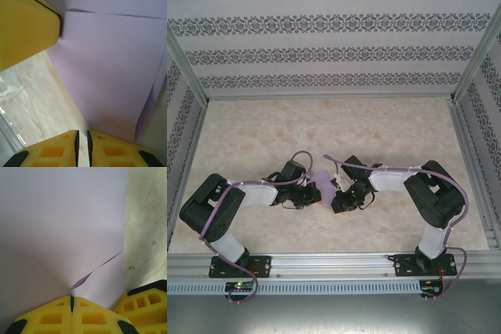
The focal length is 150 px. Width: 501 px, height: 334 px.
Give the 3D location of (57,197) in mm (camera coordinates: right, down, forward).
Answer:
(-12, -25, 67)

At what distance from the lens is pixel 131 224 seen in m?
0.127

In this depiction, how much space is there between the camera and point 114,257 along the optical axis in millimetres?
121

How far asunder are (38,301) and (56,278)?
16mm

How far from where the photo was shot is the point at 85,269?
0.098 m

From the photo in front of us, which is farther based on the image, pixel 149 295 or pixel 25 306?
pixel 149 295

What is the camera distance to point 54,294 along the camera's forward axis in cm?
8.3

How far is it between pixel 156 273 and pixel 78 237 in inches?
7.36

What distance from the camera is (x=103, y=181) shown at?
0.088 meters

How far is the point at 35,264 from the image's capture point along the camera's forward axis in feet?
0.223

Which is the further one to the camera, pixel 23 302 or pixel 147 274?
pixel 147 274

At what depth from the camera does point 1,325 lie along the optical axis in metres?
0.063

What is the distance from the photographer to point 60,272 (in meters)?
0.082

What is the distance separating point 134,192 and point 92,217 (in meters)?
0.050

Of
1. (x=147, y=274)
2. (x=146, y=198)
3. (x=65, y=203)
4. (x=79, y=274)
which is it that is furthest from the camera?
(x=147, y=274)

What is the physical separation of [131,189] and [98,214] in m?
0.041

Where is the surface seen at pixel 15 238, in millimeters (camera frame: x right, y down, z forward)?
(-28, -5, 58)

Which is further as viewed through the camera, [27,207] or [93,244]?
[93,244]

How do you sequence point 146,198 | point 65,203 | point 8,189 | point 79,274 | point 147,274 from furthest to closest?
1. point 147,274
2. point 146,198
3. point 79,274
4. point 65,203
5. point 8,189

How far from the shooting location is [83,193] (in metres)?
0.079

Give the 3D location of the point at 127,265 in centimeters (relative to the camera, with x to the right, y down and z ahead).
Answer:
(4.2, 1.4, 14.5)

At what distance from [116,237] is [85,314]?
0.065 m
